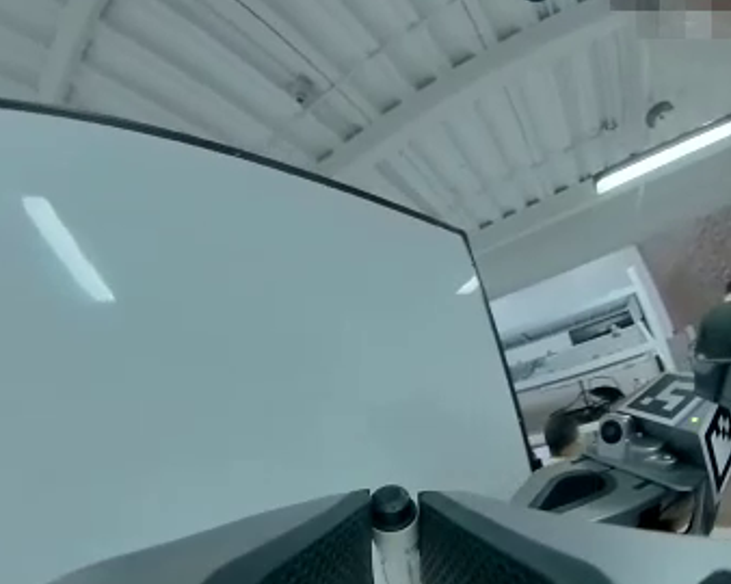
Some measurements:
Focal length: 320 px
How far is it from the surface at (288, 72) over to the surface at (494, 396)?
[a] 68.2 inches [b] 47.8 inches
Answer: [a] 68.2 inches
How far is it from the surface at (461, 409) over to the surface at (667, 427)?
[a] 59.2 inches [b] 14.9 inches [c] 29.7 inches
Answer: [b] 14.9 inches
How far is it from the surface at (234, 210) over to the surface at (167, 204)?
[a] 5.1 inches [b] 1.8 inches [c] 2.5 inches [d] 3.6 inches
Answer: [d] 3.6 inches
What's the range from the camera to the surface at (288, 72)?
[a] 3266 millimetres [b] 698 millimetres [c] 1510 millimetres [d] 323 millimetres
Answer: [c] 1510 millimetres
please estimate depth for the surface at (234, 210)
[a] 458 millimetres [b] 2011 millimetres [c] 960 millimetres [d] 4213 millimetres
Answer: [a] 458 millimetres
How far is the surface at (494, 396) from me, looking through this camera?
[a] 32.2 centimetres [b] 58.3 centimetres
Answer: [b] 58.3 centimetres
